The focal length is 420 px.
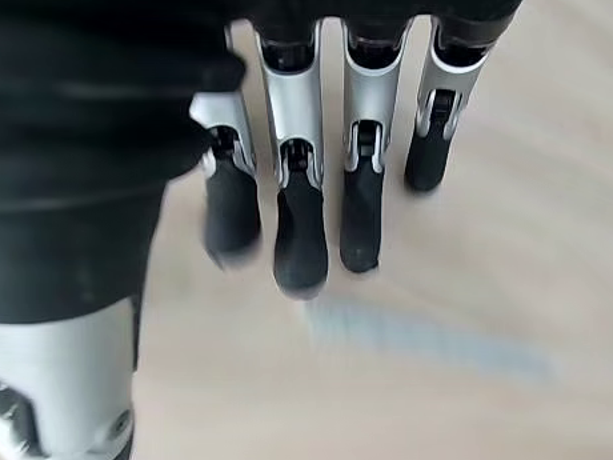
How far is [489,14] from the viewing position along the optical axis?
0.089 metres

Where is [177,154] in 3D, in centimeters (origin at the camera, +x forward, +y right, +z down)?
(6.0, -1.9, -1.1)

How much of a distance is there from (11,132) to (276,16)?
0.054m

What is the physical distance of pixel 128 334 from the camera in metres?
0.074

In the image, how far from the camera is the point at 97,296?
6.1 cm

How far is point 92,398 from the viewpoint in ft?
0.220

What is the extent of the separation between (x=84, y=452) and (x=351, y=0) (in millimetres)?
96

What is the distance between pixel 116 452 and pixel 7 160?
67mm

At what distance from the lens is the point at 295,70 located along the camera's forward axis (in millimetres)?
135

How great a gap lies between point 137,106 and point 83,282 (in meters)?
0.025

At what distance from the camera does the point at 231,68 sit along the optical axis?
0.218 feet

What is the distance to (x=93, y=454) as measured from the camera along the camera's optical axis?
76 millimetres

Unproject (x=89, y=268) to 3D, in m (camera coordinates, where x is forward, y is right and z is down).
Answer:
(0.057, -0.030, 0.005)

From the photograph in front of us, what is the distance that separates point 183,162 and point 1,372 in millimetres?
38

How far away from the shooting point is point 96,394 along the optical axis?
0.222ft

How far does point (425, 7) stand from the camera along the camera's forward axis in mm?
85

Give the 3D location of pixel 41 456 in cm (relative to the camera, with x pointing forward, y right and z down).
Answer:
(6.8, -4.4, 3.8)
